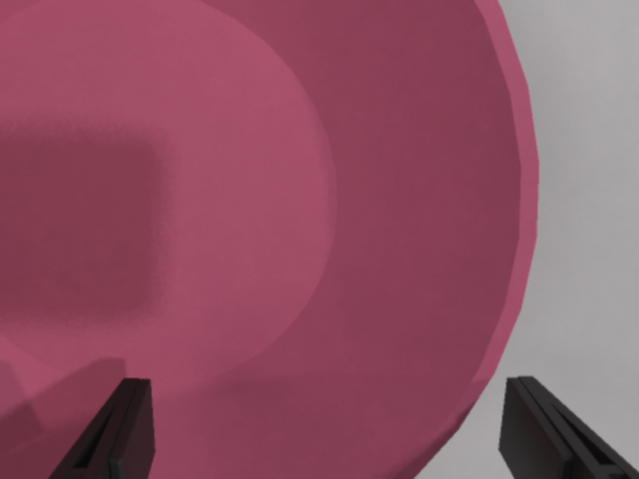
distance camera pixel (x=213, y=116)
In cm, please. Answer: 12.5cm, roughly.
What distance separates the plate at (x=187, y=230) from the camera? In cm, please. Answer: I'd say 13.0cm.
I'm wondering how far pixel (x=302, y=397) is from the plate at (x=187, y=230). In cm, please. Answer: About 4.2cm, straight-line.
